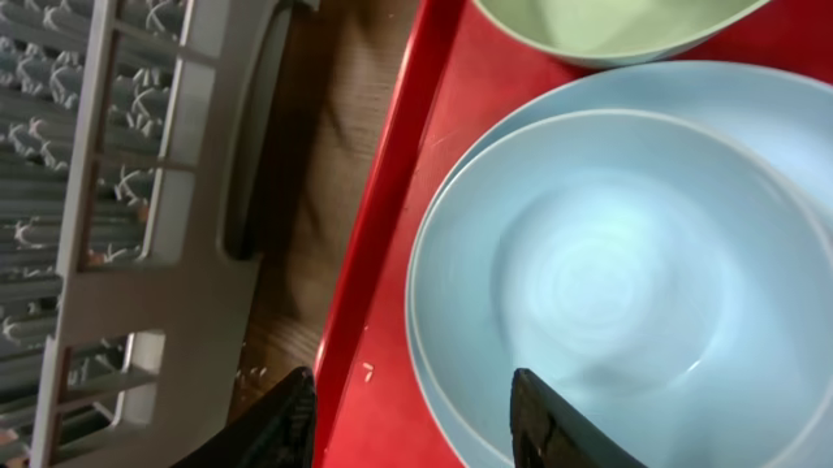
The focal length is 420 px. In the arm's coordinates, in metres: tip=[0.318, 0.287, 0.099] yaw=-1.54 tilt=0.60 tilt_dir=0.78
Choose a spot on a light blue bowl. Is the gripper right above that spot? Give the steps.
Light blue bowl: at (620, 260)
Spot straight below the gripper: (511, 312)
Error right in the image: about 0.044 m
Error up in the image: about 0.025 m
Image right, in the arm's axes = (cos(yaw), sin(yaw)) = (cos(-1.54), sin(-1.54)) = (0.031, -1.000)
Image up, in the arm's axes = (-sin(yaw), cos(yaw)) = (1.000, 0.031)
Move = error right * image right + error up * image up = 0.044 * (0.031, -1.000) + 0.025 * (1.000, 0.031) = (0.026, -0.043) m
Target = tip + move = (0.318, 0.287) + (0.026, -0.043) = (0.344, 0.244) m
Length of the move = sqrt(0.026^2 + (-0.043)^2) = 0.050 m
Lined up (within 0.02 m)? 0.050 >= 0.02, so no
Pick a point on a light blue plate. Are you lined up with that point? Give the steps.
Light blue plate: at (762, 104)
Spot straight below the gripper: (511, 312)
Error right in the image: about 0.086 m
Error up in the image: about 0.078 m
Image right, in the arm's axes = (cos(yaw), sin(yaw)) = (cos(-1.54), sin(-1.54)) = (0.031, -1.000)
Image up, in the arm's axes = (-sin(yaw), cos(yaw)) = (1.000, 0.031)
Move = error right * image right + error up * image up = 0.086 * (0.031, -1.000) + 0.078 * (1.000, 0.031) = (0.081, -0.084) m
Target = tip + move = (0.318, 0.287) + (0.081, -0.084) = (0.399, 0.203) m
Length of the move = sqrt(0.081^2 + (-0.084)^2) = 0.117 m
Lined up (within 0.02 m)? 0.117 >= 0.02, so no
